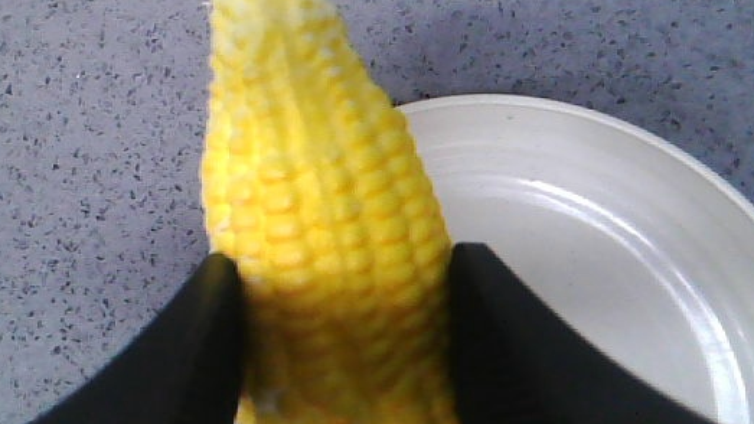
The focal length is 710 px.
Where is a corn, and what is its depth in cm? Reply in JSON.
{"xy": [319, 198], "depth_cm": 10.5}
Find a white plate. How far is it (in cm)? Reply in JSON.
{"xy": [623, 232], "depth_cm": 22.3}
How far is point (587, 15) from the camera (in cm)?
25.0
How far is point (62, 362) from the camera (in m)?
0.252
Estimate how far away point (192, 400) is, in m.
0.080
